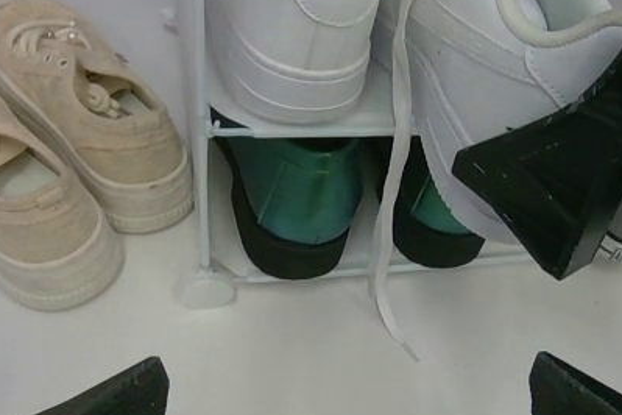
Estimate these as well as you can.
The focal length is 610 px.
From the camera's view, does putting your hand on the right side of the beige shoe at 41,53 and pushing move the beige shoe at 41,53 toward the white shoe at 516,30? No.
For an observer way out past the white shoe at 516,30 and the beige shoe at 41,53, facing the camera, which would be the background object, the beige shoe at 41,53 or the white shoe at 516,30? The white shoe.
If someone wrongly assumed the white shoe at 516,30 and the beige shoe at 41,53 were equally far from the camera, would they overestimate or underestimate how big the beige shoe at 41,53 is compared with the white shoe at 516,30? Underestimate.
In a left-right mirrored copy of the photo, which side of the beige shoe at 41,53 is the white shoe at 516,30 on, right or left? Left.
